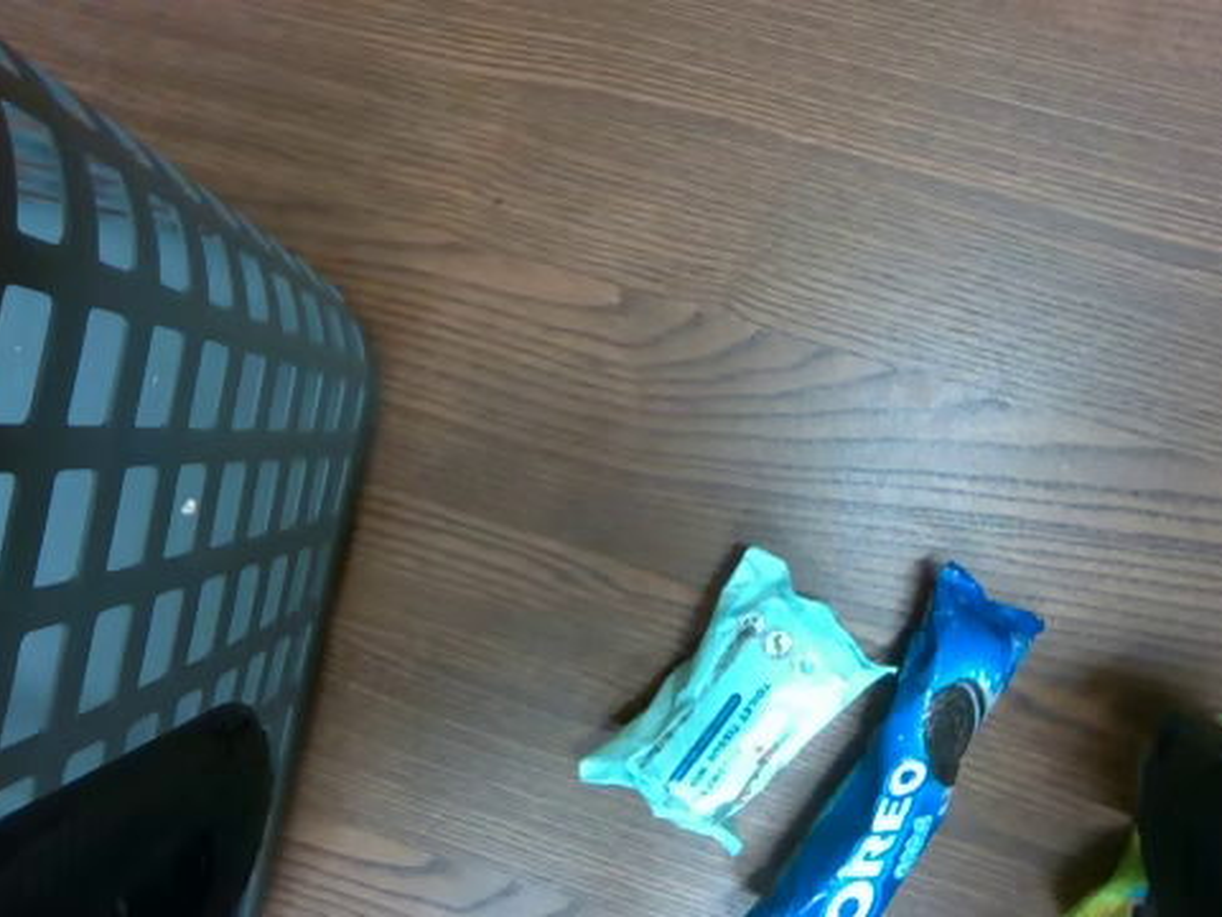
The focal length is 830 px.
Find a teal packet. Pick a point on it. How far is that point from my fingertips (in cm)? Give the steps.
Where the fingertips would meet: pixel (686, 754), depth ≈ 9.5 cm
Teal packet: pixel (777, 671), depth ≈ 35.7 cm
Forward = object depth - fingertip depth = 35.7 - 9.5 = 26.2 cm
Right of the fingertips ≈ 3.7 cm
Down from the fingertips ≈ 5.7 cm
Total distance = √(forward² + right² + down²) = √(26.2² + 3.7² + 5.7²) = 27.1 cm
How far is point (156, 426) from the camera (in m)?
0.212
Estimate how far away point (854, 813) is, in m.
0.356
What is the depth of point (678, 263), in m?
0.390
